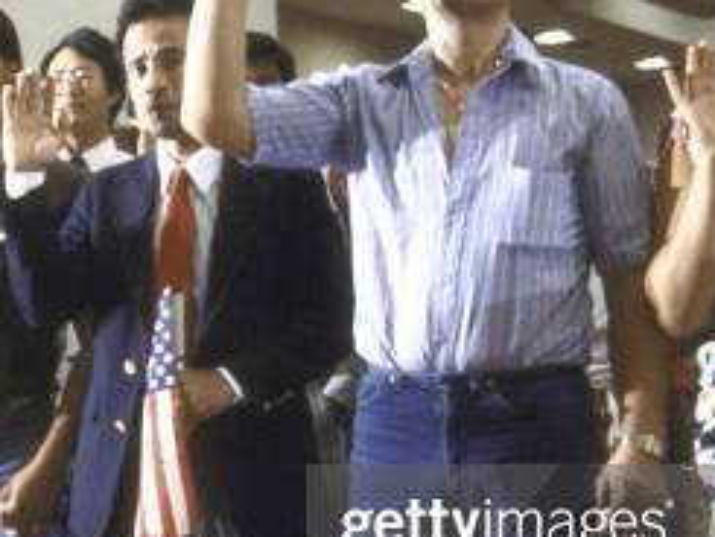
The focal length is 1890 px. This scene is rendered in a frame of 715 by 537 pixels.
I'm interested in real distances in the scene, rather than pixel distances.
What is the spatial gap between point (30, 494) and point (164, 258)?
45cm

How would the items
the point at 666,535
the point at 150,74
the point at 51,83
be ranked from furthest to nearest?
1. the point at 51,83
2. the point at 150,74
3. the point at 666,535

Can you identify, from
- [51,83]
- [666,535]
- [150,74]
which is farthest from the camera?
[51,83]

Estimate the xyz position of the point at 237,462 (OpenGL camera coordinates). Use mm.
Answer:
(-175, -285, -2769)

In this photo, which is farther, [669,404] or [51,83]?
[51,83]

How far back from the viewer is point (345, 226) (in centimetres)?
294

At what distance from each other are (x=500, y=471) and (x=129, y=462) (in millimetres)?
671

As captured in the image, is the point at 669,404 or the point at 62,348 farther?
the point at 62,348

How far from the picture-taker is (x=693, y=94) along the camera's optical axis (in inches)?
92.6

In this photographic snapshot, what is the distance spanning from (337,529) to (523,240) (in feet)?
1.79

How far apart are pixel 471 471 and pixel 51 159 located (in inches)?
37.7

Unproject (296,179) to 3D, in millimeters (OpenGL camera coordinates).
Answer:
(-93, 134, -2864)

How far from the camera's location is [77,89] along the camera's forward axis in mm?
3522

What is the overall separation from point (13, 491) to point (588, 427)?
986 millimetres

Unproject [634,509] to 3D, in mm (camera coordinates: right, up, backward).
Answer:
(348, -305, -2429)

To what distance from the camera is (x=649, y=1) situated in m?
3.46

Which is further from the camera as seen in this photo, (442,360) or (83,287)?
(83,287)

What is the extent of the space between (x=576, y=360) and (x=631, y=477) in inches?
6.8

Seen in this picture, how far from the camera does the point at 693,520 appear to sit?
2.42 m

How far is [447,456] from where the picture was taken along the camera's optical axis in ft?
7.96

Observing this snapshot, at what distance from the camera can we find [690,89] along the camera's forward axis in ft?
7.74

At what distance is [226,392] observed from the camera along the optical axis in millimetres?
2752

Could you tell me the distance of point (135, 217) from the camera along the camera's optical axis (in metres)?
2.89
